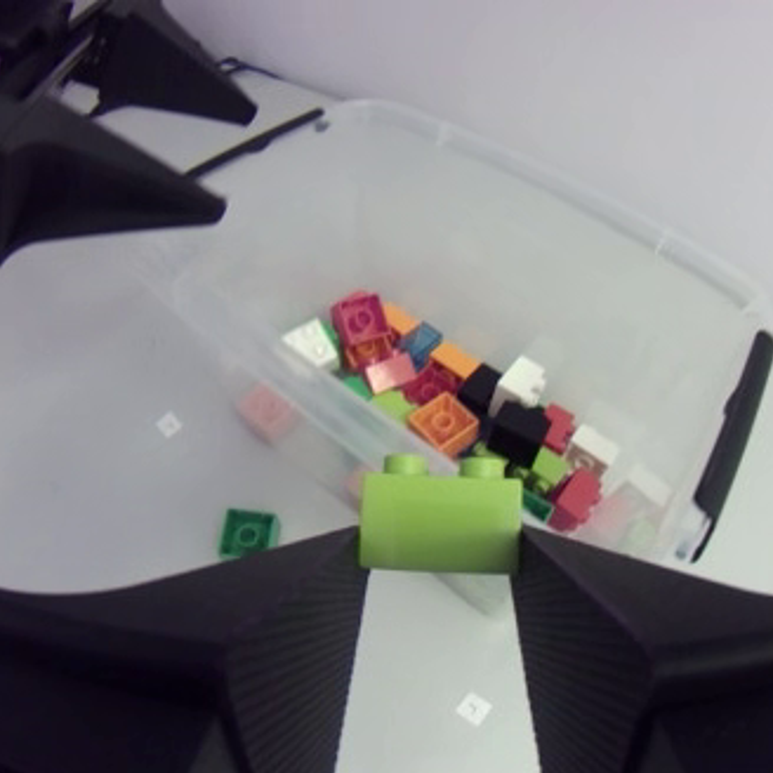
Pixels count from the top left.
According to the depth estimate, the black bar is 17 cm from the camera.
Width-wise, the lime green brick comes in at 2 cm.
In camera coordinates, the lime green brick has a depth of 10 cm.
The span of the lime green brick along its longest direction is 3 cm.
